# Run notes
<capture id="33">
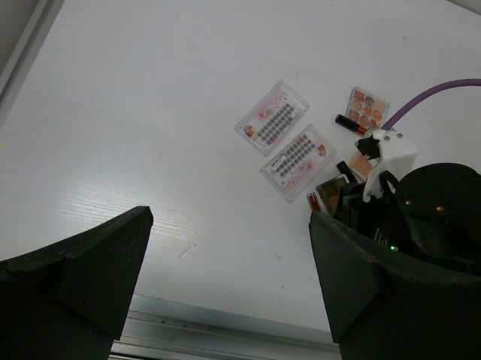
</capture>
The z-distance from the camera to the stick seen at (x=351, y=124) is 18.9 inches.
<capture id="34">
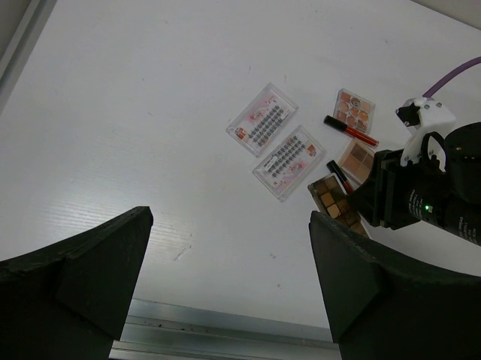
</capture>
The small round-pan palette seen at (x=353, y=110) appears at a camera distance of 20.4 inches.
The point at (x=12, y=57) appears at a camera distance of 15.7 inches.
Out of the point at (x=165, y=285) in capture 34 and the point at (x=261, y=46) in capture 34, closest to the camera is the point at (x=165, y=285) in capture 34.
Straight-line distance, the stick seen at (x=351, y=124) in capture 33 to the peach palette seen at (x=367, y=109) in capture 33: 2.1 inches.
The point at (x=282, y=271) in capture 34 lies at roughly 16.2 inches from the camera.
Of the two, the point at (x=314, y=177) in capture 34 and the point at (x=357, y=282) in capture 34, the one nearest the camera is the point at (x=357, y=282) in capture 34.
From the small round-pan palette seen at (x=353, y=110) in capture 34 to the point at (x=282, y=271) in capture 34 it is 12.1 inches.
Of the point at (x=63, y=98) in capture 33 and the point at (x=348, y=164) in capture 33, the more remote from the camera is the point at (x=348, y=164) in capture 33.
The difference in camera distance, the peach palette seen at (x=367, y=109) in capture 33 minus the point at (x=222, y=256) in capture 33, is 4.4 inches.
